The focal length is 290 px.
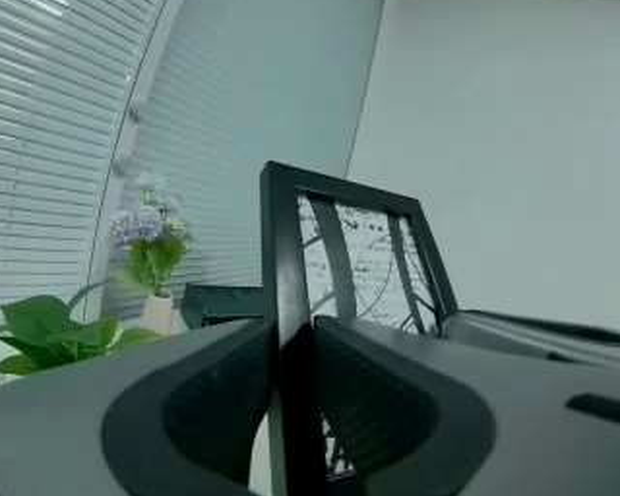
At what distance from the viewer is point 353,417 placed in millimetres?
94

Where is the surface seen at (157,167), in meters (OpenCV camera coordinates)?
(-0.307, -0.153, 0.526)

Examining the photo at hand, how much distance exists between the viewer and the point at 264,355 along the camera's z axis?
0.111 meters

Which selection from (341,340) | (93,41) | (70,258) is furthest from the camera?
(70,258)

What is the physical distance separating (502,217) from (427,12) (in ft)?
3.918

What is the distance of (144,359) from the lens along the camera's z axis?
7.7cm

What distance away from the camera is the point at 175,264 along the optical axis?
1.391 ft

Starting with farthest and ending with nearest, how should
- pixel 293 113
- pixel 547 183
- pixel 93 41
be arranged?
pixel 547 183 → pixel 293 113 → pixel 93 41

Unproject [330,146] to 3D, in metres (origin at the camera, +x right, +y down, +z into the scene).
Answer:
(0.086, -0.411, 1.134)

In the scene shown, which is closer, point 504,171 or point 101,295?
point 101,295

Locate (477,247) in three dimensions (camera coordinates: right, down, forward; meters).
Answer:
(0.760, 0.018, 1.254)

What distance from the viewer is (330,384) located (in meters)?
0.109

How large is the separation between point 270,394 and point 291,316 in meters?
0.033

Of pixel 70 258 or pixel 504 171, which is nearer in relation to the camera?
pixel 70 258

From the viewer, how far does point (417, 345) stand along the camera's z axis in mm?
94

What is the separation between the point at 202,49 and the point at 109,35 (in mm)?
209

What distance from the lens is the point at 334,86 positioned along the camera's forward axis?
1.018 metres

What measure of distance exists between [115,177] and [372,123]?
121.4 centimetres

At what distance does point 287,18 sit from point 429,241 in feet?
2.733

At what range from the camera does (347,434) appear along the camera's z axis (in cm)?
9.8

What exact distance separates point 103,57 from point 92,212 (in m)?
0.278

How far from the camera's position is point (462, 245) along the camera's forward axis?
1276 millimetres

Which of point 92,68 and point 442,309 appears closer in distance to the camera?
point 442,309
